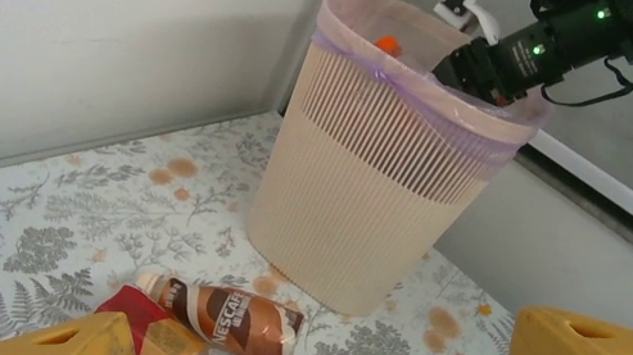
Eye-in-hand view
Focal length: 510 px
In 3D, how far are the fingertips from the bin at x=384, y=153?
38.8 centimeters.
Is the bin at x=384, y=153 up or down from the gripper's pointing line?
Down.
